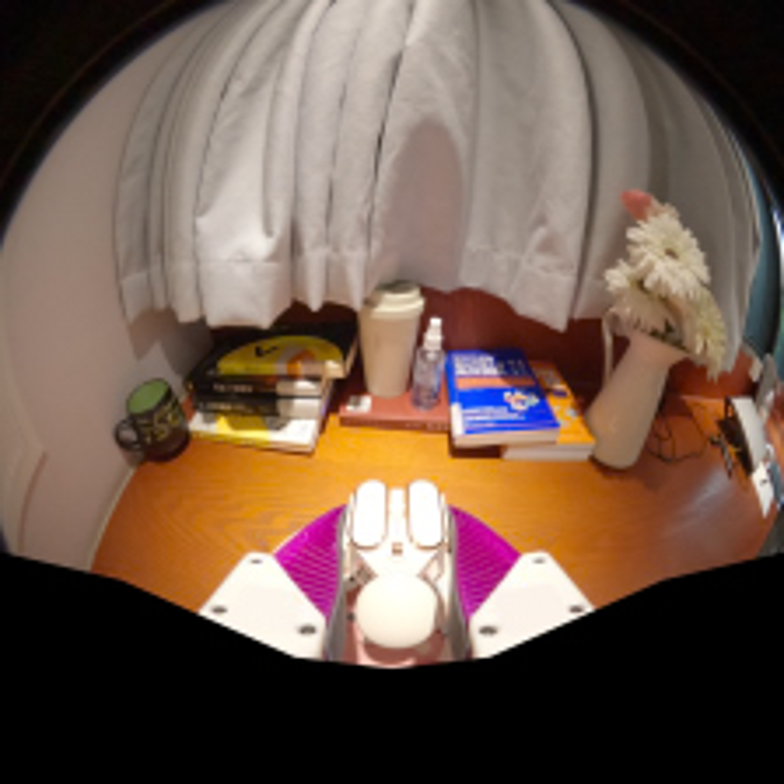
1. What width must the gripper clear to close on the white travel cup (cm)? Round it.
~7 centimetres
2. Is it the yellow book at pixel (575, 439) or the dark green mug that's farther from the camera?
The yellow book
